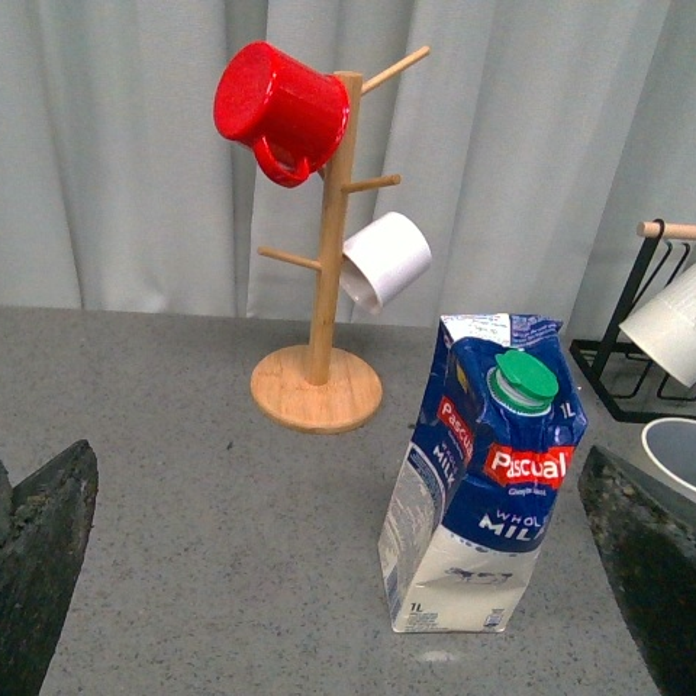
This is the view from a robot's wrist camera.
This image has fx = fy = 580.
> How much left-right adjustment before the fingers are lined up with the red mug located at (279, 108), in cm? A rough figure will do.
1 cm to the left, more or less.
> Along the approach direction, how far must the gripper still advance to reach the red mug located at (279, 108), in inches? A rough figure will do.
About 13 in, forward only.
